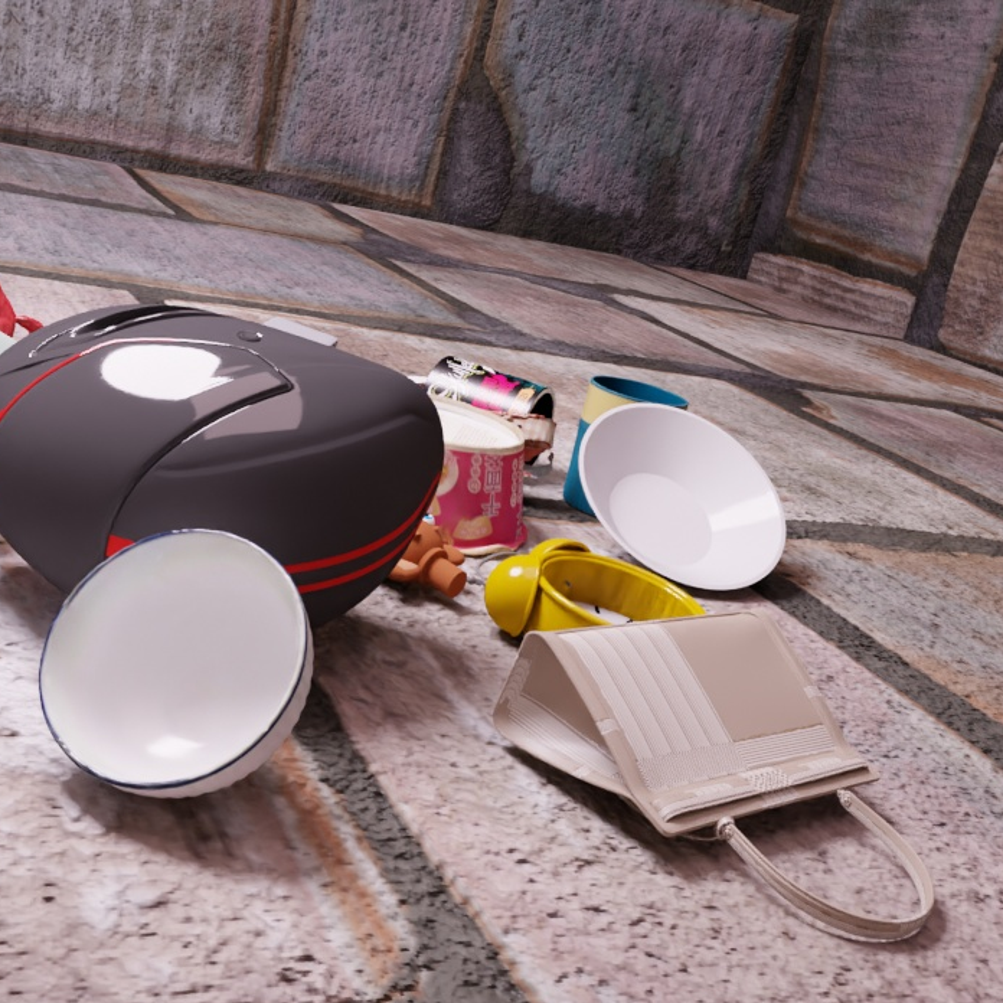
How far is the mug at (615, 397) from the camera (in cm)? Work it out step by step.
Opposite edges: (665, 389), (564, 501)
True span: about 12.7 cm
Span in the image = sqrt((665 - 564)^2 + (501 - 389)^2) = 151 px
Focal length: about 1320 px
Distance from the camera = focal length * true span / span in the image = 1320 * 12.7 / 151 = 111.0 cm
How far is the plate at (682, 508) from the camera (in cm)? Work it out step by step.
Opposite edges: (585, 497), (778, 497)
True span: about 14.9 cm
Span in the image = 778 - 585 = 193 px
Distance from the camera = focal length * true span / span in the image = 1320 * 14.9 / 193 = 101.9 cm
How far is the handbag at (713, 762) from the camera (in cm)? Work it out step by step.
Opposite edges: (518, 648), (935, 898)
True span: about 23.8 cm
Span in the image = sqrt((935 - 518)^2 + (898 - 648)^2) = 486 px
Distance from the camera = focal length * true span / span in the image = 1320 * 23.8 / 486 = 64.6 cm
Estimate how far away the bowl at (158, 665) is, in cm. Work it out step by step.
Opposite edges: (38, 668), (312, 667)
True span: about 11.9 cm
Span in the image = sqrt((312 - 38)^2 + (668 - 667)^2) = 274 px
Distance from the camera = focal length * true span / span in the image = 1320 * 11.9 / 274 = 57.3 cm
